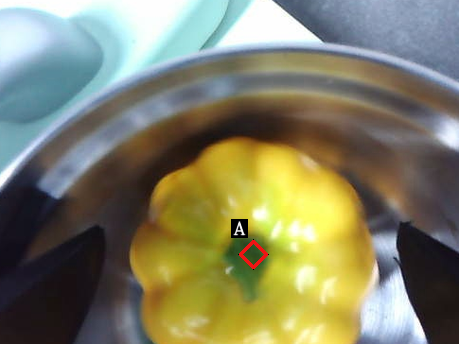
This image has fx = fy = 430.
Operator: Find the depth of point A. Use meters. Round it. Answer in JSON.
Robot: {"result_m": 0.12}
